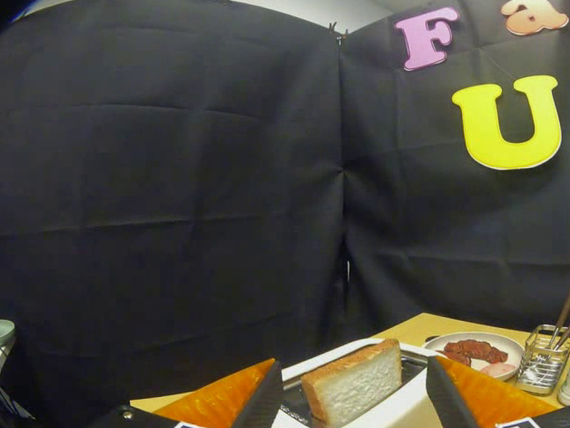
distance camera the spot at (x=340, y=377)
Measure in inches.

7.0

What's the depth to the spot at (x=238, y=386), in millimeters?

108

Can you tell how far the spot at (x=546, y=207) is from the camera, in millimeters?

486

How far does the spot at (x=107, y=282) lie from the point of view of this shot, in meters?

0.667

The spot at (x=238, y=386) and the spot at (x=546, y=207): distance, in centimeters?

72.9

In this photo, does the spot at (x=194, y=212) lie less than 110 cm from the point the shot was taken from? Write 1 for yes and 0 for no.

1

